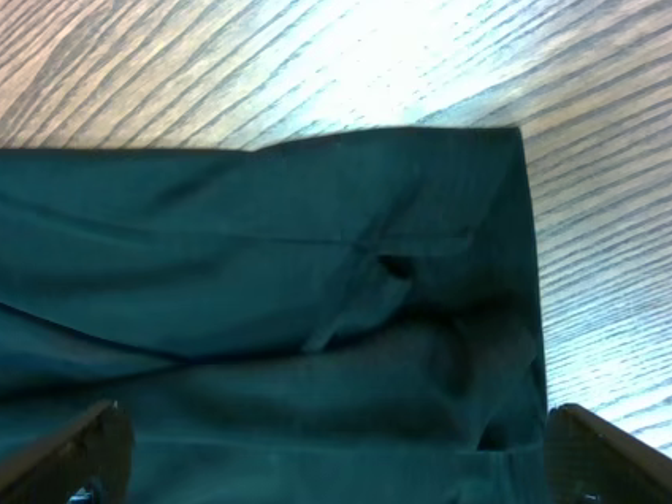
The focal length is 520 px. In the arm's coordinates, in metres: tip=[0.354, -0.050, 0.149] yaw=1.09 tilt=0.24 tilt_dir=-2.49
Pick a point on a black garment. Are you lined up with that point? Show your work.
Black garment: pixel (279, 292)
Going straight down, the gripper lands at: (411, 212)
Gap right in the image ≈ -0.067 m
Gap up in the image ≈ -0.047 m
Image right, in the arm's axes = (cos(yaw), sin(yaw)) = (cos(1.09), sin(1.09)) = (0.462, 0.887)
Image up, in the arm's axes = (-sin(yaw), cos(yaw)) = (-0.887, 0.462)
Move = gap right * image right + gap up * image up = -0.067 * (0.462, 0.887) + (-0.047) * (-0.887, 0.462) = (0.011, -0.081) m
Target = tip + move = (0.354, -0.050) + (0.011, -0.081) = (0.365, -0.131) m
Distance to move = sqrt(0.011^2 + (-0.081)^2) = 0.082 m
Lined up (within 0.02 m)? 0.082 >= 0.02, so no
